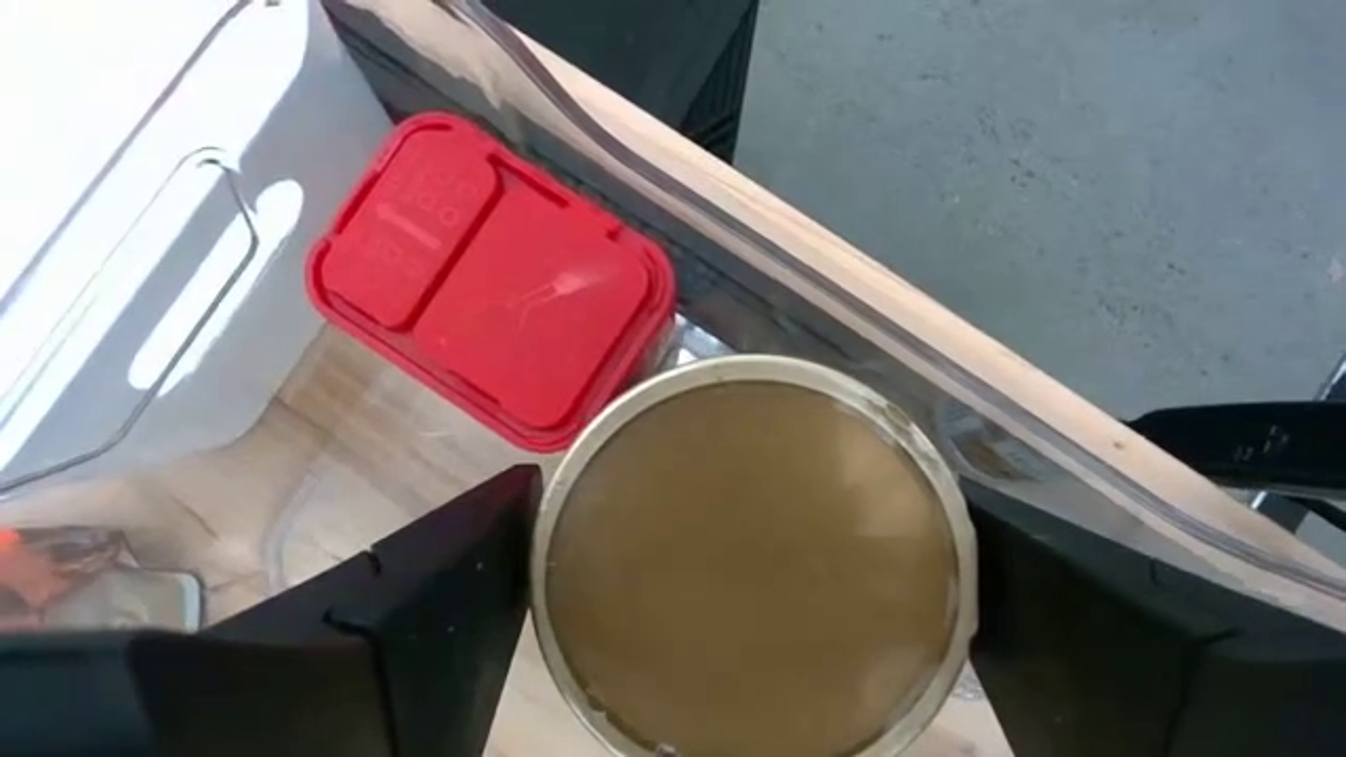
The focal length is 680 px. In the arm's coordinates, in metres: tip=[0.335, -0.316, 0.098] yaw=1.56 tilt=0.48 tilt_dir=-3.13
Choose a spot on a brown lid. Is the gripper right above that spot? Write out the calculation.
Brown lid: at (753, 558)
Spot straight below the gripper: (740, 499)
Error right in the image ≈ -0.001 m
Error up in the image ≈ -0.006 m
Image right, in the arm's axes = (cos(yaw), sin(yaw)) = (cos(1.56), sin(1.56)) = (0.011, 1.000)
Image up, in the arm's axes = (-sin(yaw), cos(yaw)) = (-1.000, 0.011)
Move = error right × image right + error up × image up = -0.001 × (0.011, 1.000) + (-0.006) × (-1.000, 0.011) = (0.006, -0.001) m
New position = tip + move = (0.335, -0.316) + (0.006, -0.001) = (0.341, -0.317) m
Length of the move = √(0.006² + (-0.001)²) = 0.006 m
Lined up (within 0.02 m)? 0.006 < 0.02, so yes
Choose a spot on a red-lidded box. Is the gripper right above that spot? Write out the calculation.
Red-lidded box: at (491, 274)
Spot straight below the gripper: (740, 499)
Error right in the image ≈ -0.047 m
Error up in the image ≈ 0.042 m
Image right, in the arm's axes = (cos(yaw), sin(yaw)) = (cos(1.56), sin(1.56)) = (0.011, 1.000)
Image up, in the arm's axes = (-sin(yaw), cos(yaw)) = (-1.000, 0.011)
Move = error right × image right + error up × image up = -0.047 × (0.011, 1.000) + 0.042 × (-1.000, 0.011) = (-0.043, -0.047) m
New position = tip + move = (0.335, -0.316) + (-0.043, -0.047) = (0.292, -0.363) m
Length of the move = √((-0.043)² + (-0.047)²) = 0.064 m
Lined up (within 0.02 m)? 0.064 ≥ 0.02, so no
